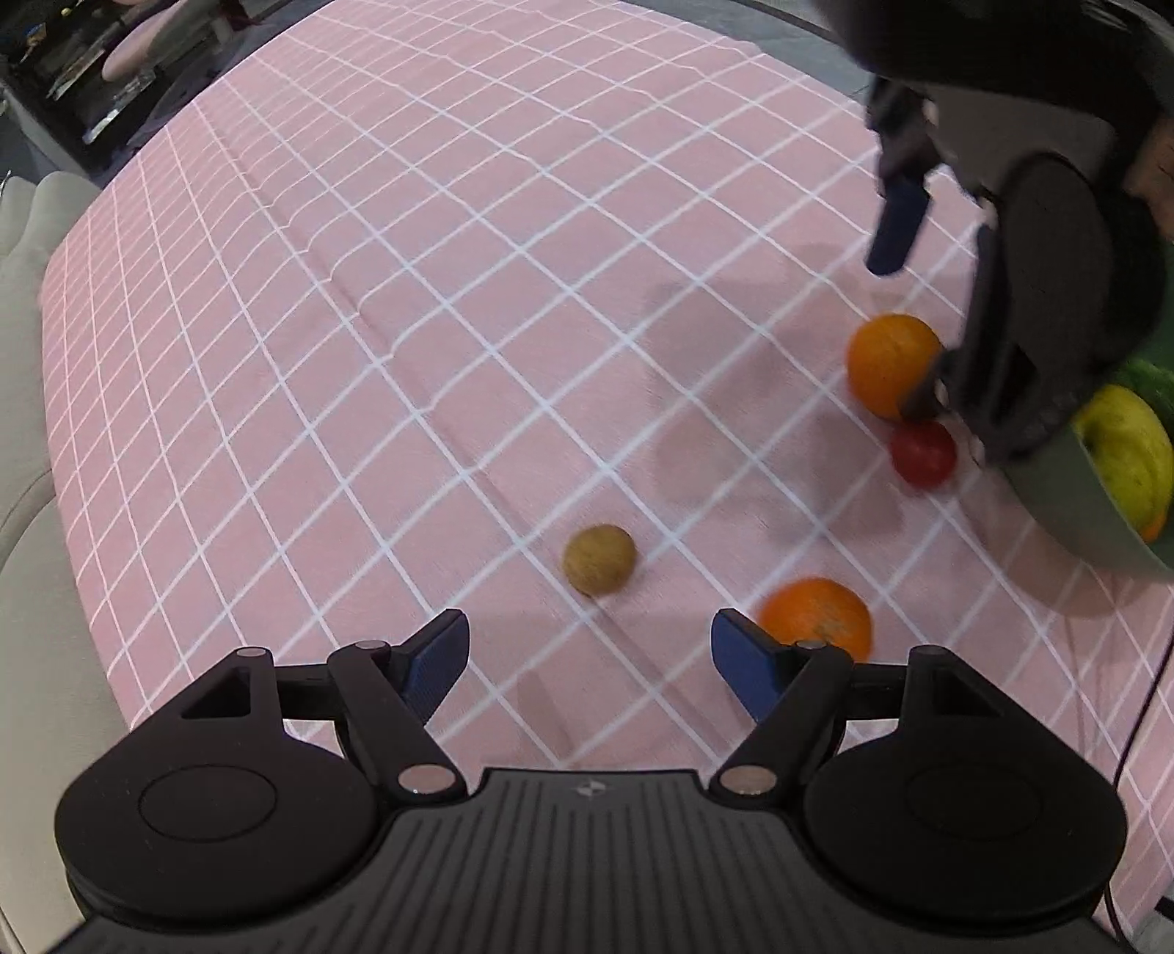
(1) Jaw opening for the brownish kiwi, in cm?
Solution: 2.5 cm
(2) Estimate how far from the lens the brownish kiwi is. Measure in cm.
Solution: 19.0 cm
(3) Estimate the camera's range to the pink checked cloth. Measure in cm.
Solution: 24.8 cm
